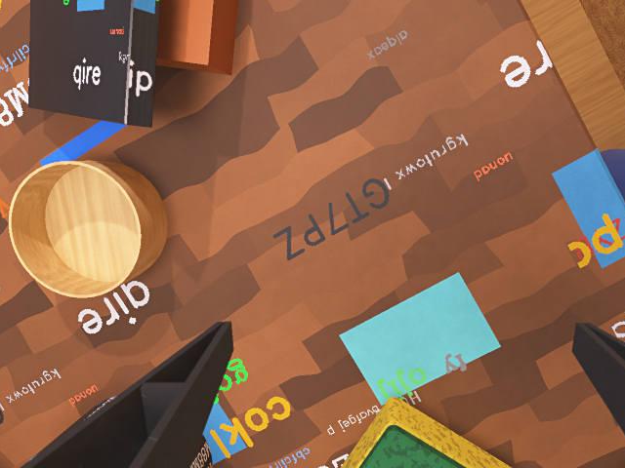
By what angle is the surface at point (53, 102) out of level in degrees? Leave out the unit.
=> 33
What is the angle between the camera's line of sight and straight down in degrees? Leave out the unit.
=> 14
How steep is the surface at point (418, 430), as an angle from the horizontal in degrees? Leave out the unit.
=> 88
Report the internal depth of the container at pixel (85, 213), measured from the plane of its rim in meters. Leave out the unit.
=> 0.02
